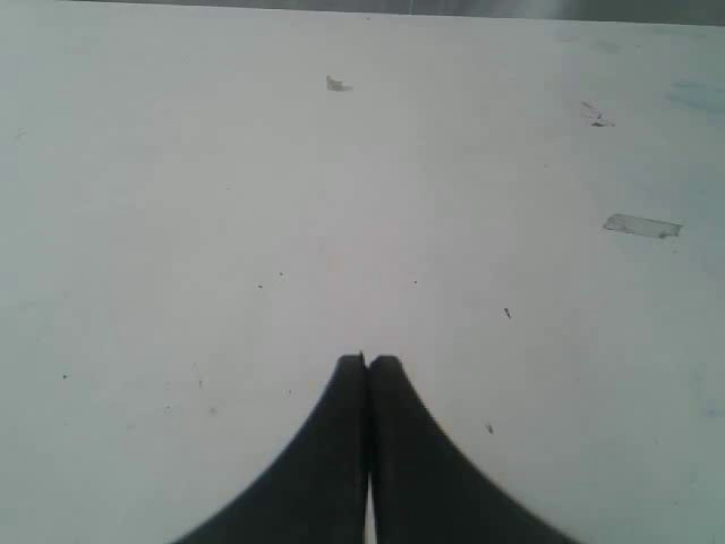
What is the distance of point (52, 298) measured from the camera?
327 mm

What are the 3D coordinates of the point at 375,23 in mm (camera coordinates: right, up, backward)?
(18, 268, -672)

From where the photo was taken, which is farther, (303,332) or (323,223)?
(323,223)

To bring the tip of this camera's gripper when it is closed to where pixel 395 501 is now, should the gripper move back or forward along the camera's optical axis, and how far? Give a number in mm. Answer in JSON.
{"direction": "back", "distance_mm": 52}

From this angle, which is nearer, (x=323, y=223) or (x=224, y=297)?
(x=224, y=297)

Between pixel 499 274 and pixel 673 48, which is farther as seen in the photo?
pixel 673 48

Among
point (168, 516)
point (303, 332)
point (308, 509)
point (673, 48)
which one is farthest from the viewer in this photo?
point (673, 48)

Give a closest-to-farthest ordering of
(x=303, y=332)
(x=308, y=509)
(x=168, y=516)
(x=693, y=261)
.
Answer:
(x=308, y=509)
(x=168, y=516)
(x=303, y=332)
(x=693, y=261)

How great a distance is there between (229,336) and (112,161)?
0.671 ft

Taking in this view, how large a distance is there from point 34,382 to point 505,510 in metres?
0.286

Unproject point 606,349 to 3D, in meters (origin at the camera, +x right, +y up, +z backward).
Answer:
(0.138, -0.058, -0.316)

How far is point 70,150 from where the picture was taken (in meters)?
0.442

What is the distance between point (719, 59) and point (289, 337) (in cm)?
60.1

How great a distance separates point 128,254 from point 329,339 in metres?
0.145

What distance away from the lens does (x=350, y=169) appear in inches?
17.23

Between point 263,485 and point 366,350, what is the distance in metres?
0.238

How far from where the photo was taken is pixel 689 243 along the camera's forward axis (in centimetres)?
38.4

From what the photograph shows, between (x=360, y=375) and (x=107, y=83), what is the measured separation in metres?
0.515

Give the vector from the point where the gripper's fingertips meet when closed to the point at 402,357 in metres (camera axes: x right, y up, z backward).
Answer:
(0.021, -0.029, -0.185)

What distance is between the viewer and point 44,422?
269 mm

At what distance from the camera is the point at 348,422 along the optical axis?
88mm

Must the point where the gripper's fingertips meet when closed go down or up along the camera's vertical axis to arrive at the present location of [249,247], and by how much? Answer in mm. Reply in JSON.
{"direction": "up", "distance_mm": 31}

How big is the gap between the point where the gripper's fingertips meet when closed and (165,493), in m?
0.171

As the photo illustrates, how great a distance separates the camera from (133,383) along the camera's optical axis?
286 millimetres

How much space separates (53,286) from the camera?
1.094 ft

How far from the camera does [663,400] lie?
11.54 inches

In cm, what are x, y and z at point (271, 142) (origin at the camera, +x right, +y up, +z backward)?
(-7.4, 8.7, -46.3)
